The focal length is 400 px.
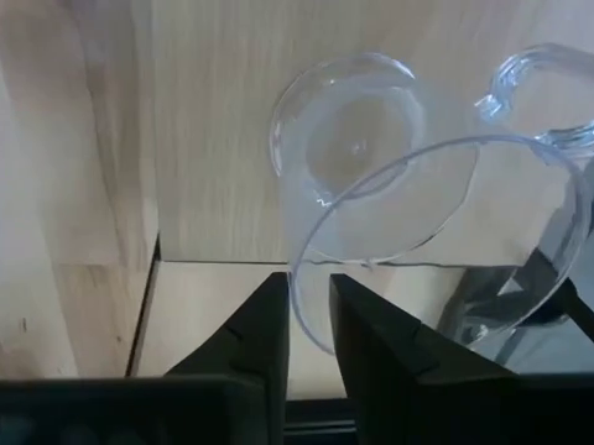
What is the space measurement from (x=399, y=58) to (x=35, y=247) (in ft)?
0.698

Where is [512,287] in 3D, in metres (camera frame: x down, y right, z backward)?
(0.043, 0.144, -0.274)

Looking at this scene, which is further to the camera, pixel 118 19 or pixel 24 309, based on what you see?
pixel 24 309

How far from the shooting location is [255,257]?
203 millimetres

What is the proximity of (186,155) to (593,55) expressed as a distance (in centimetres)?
17.9

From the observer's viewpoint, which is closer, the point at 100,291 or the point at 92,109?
the point at 92,109

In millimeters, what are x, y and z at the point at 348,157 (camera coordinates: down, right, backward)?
(-29, 23, -181)

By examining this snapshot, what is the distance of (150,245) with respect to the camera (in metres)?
0.232

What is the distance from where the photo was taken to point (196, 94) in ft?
0.506

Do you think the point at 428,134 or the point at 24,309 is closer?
the point at 428,134

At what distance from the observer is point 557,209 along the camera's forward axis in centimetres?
23.0

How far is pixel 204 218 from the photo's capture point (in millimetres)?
185

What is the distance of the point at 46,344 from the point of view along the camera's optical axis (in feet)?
0.860

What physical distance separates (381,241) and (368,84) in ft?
0.234

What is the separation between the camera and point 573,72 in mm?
179

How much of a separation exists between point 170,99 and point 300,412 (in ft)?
0.960

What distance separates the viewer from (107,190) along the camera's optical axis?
0.209 m
